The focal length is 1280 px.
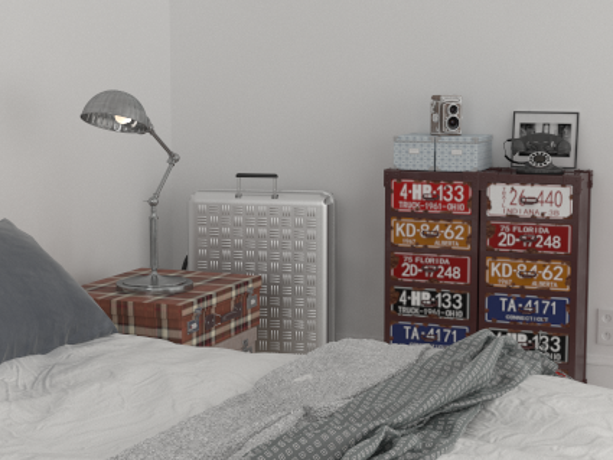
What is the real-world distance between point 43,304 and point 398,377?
3.35 feet

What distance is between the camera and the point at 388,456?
8.22 ft

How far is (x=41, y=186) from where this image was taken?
15.3 feet

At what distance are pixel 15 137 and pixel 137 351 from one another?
137cm

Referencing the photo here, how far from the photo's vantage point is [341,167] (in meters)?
5.30

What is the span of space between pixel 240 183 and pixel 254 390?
2.23 meters

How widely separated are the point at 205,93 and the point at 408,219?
1.14 m

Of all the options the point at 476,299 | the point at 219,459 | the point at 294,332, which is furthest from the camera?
the point at 294,332

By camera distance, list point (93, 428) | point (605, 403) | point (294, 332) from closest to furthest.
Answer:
point (93, 428)
point (605, 403)
point (294, 332)

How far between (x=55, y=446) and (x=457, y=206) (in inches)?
94.7

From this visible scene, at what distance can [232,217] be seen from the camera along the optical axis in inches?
203

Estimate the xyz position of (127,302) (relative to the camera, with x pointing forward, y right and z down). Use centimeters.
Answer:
(426, -60, 24)

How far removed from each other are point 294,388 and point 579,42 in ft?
7.88

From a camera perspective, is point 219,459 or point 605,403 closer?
point 219,459

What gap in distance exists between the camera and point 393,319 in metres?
5.00

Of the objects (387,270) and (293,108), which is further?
(293,108)

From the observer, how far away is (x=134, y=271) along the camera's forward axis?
4.86 m

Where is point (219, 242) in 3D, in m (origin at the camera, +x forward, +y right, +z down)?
(5.19, -0.35, 0.05)

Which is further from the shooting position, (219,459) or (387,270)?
(387,270)

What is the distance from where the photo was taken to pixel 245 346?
4651 millimetres

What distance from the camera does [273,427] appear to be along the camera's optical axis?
2.65 m

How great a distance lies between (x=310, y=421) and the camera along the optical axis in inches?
110

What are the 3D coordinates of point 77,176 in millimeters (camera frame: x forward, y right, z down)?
(4883, -877, -204)
